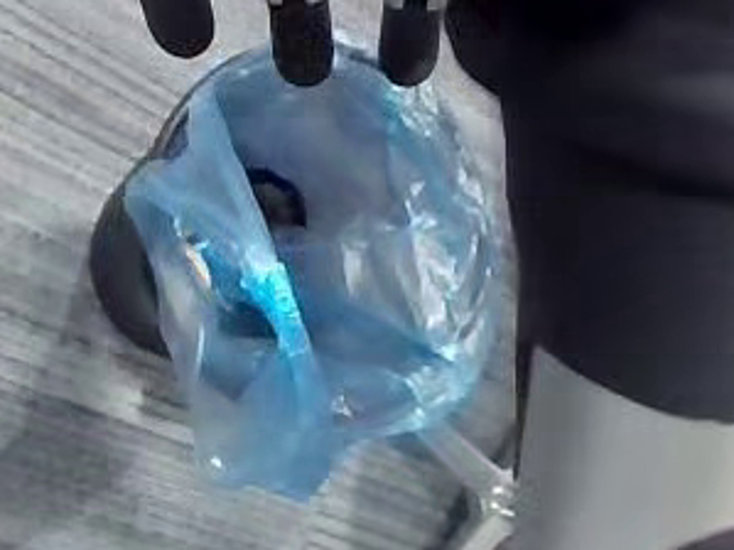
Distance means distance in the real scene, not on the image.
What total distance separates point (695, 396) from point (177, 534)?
25.94 inches

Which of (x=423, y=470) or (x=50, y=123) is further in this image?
(x=423, y=470)

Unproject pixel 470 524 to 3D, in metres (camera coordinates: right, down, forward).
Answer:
(0.106, 0.244, 0.772)

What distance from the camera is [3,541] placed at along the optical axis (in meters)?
0.609

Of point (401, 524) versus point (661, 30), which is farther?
point (401, 524)

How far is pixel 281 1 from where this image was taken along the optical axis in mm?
157

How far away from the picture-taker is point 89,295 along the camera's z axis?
2.064ft

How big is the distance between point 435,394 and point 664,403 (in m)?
0.395

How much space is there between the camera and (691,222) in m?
0.061

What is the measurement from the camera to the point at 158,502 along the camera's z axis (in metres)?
0.661

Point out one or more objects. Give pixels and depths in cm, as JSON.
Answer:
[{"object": "blue bag", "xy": [327, 268], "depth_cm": 53.5}]

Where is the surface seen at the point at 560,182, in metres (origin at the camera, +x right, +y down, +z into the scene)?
(0.018, -0.008, 0.067)

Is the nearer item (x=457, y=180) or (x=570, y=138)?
(x=570, y=138)

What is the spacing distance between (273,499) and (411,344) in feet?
0.989

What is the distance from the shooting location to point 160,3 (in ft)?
0.522

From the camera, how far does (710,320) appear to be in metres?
0.065

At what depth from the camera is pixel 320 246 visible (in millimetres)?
551

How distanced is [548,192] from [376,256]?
43.6 cm
